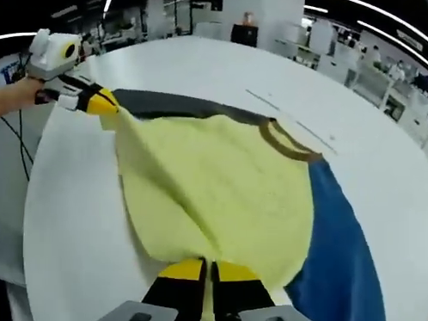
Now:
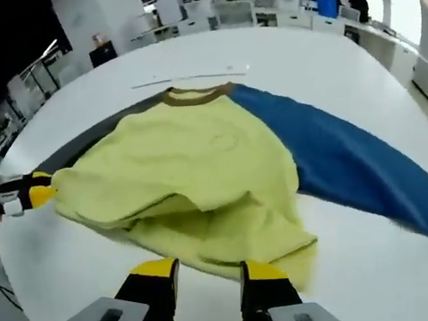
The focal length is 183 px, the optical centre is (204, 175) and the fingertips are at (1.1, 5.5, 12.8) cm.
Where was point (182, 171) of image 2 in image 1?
[224, 199]
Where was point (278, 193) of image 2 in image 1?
[273, 276]
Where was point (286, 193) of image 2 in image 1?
[277, 281]
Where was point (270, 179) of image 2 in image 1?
[275, 263]
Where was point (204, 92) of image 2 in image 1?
[295, 147]
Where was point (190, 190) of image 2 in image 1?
[217, 219]
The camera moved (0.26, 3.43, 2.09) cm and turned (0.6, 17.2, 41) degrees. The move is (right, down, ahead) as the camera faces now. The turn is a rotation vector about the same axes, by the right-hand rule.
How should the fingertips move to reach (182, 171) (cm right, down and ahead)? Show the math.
Same point in image 1: (224, 199)
Lens distortion: small
With the camera's turn undone = (224, 199) rotated by (-0.6, -17.2, -41) degrees = (185, 201)
Disparity in y = 201 - 171 = 30 px
Pixels from centre = 201 - 175 = 26 px
Depth = (focal length × move down - pixels from centre × move ahead) / disparity = (183 × 3.43 - 26 × 2.09) / 30 = (627.69 - 54.34) / 30 = 573.35 / 30 = 19.1 cm
Right of the camera = (x - centre x) × depth / focal length = (182 - 204) × 19.1 / 183 = -2.3 cm
Down from the camera = (y - centre y) × depth / focal length = (171 - 175) × 19.1 / 183 = -0.4 cm
Offset = (right, down, depth) - fingertips = (-2.3, -0.4, 19.1) - (1.1, 5.5, 12.8) = (-3.4, -5.9, 6.3) cm
Between the fingers? no
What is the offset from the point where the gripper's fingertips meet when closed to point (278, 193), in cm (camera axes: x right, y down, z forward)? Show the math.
Same point in image 1: (273, 276)
Lens distortion: too large to triangulate
Depth by eye ≈ 15.0 cm
Right of the camera ≈ 6.4 cm
Down from the camera ≈ 1.5 cm
Offset = (right, down, depth) - fingertips = (6.4, 1.5, 15.0) - (1.1, 5.5, 12.8) = (5.3, -4.0, 2.2) cm
Between the fingers? no
